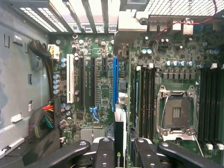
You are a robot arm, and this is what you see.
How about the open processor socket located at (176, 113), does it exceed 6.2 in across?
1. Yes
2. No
2
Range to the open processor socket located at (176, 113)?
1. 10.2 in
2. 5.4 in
1
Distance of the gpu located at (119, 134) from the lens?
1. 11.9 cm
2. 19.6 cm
1
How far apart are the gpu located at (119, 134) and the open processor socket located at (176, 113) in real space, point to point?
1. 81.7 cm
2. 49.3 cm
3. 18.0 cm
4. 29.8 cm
3
